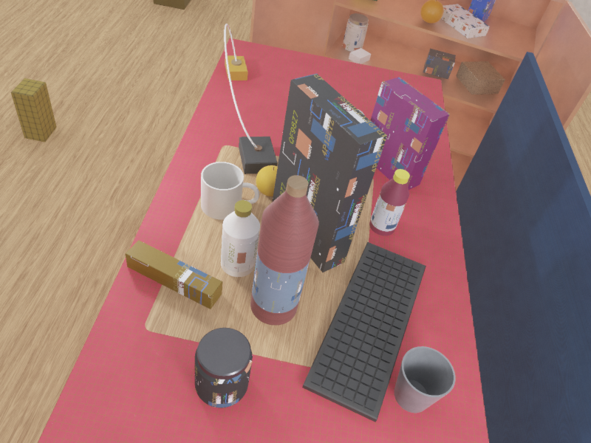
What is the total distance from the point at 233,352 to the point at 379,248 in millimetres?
434

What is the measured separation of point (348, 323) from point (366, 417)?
169 millimetres

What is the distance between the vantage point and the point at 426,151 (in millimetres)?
1155

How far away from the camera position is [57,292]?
1.925 meters

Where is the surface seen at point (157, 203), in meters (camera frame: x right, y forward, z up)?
(-0.293, 1.090, 0.038)

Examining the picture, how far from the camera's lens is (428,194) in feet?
4.049

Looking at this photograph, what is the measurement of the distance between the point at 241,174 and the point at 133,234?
1.252 m

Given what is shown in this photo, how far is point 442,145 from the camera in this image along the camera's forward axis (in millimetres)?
1380

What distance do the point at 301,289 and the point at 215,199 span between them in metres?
0.284

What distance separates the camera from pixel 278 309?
2.916 ft

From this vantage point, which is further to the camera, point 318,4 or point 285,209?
point 318,4

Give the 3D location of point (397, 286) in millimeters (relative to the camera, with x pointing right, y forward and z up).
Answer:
(200, 1005, -128)

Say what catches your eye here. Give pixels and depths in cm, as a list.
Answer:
- mug (222, 198): 103.9 cm
- jar (222, 367): 74.0 cm
- box (407, 129): 114.3 cm
- bottle (239, 241): 91.1 cm

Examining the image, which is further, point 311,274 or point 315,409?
point 311,274

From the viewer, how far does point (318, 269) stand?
40.46 inches

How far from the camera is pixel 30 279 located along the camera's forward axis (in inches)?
76.59

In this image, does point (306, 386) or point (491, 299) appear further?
point (491, 299)

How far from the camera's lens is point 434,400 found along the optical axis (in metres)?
0.793
